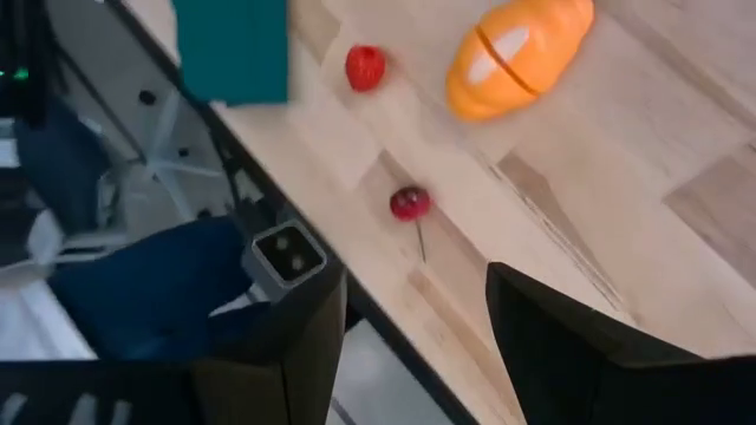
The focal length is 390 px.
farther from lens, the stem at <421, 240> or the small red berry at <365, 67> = The stem.
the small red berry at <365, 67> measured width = 2cm.
